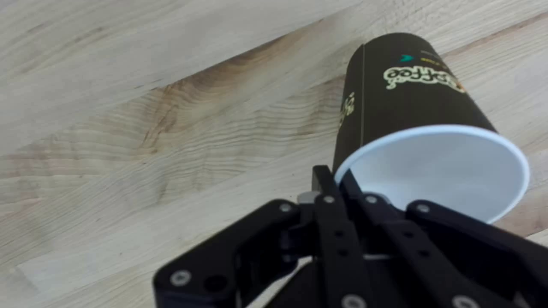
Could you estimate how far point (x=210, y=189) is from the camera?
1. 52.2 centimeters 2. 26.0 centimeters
2
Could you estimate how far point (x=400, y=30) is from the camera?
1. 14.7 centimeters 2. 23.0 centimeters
2
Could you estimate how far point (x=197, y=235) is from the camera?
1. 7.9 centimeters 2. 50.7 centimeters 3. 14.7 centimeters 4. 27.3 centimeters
4
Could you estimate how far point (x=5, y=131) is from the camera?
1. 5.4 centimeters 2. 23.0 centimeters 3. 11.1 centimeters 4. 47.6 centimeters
2
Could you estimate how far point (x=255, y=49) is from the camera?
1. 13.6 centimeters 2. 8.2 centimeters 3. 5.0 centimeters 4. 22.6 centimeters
4
